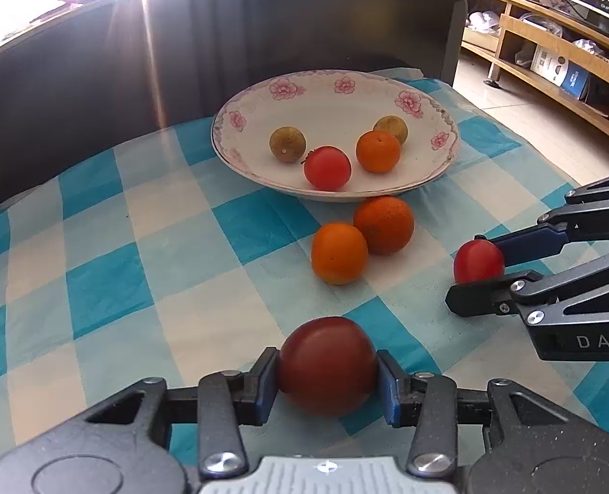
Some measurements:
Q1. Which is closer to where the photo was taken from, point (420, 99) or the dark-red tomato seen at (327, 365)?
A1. The dark-red tomato seen at (327, 365).

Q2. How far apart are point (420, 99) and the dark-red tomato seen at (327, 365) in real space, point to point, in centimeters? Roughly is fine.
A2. 24 centimeters.

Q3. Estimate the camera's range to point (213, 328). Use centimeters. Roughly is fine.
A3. 17 centimeters.

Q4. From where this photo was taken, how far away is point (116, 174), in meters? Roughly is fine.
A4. 0.25 meters.

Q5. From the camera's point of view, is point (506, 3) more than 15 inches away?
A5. Yep.

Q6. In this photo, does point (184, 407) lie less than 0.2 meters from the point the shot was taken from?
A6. Yep.

